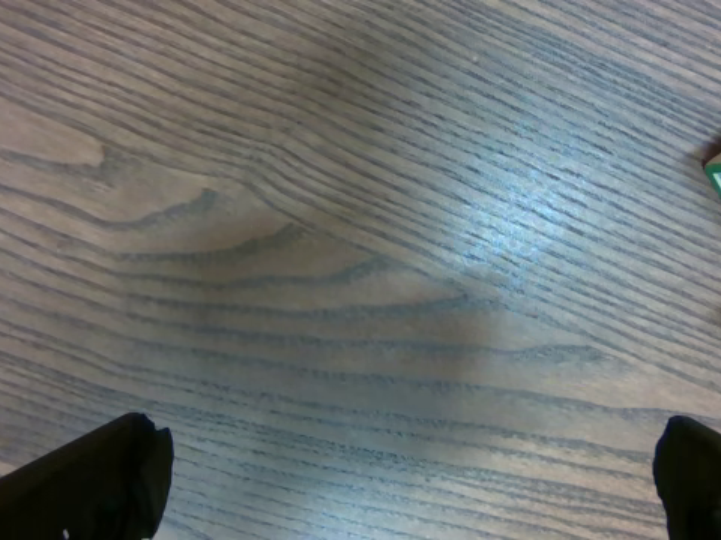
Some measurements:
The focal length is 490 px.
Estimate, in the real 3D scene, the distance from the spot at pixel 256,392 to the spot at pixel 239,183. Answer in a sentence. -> They're about 7.4 cm apart.
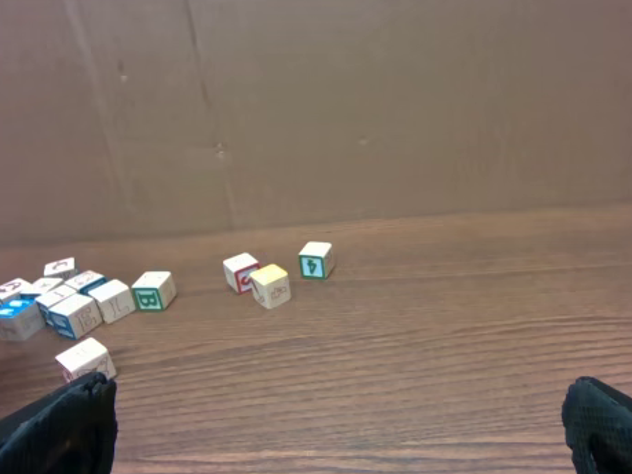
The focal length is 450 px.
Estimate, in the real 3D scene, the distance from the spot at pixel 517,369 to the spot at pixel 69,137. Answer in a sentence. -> They're about 60.5 cm apart.
